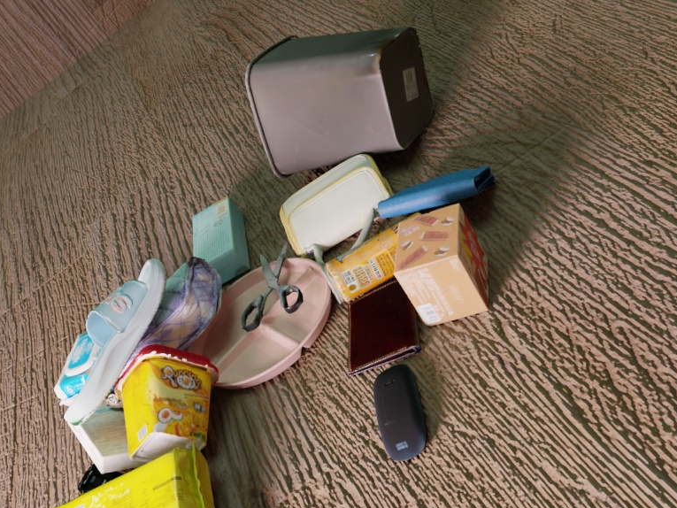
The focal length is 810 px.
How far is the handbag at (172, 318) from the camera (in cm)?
117.9
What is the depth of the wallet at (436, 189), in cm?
106.0
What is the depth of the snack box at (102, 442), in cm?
109.6
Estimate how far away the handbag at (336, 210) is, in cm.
117.1
